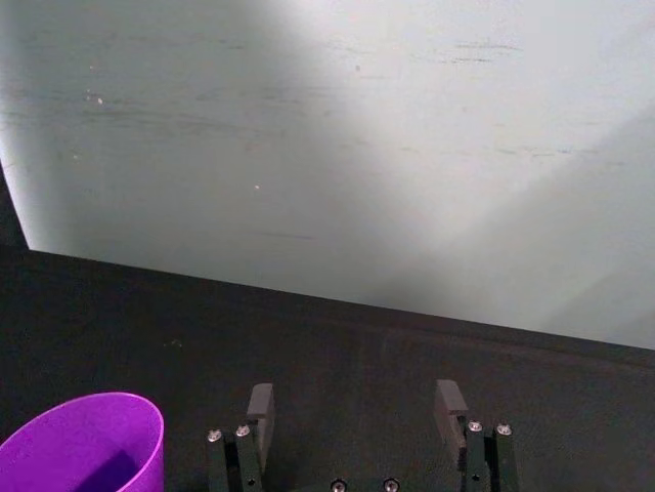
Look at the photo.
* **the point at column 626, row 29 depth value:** 531 mm.
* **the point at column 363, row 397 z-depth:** 320 mm.
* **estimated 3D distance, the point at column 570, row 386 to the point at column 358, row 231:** 449 mm.
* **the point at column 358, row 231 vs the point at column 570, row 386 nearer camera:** The point at column 570, row 386.
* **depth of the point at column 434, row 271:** 728 mm.
